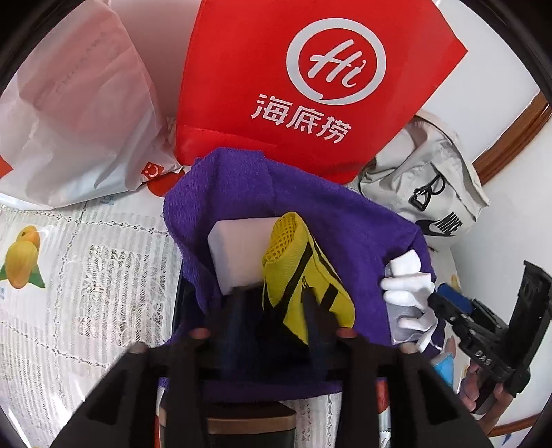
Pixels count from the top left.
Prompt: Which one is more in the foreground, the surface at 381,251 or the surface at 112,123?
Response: the surface at 112,123

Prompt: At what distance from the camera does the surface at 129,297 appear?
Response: 135 millimetres

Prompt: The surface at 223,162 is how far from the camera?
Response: 184 millimetres

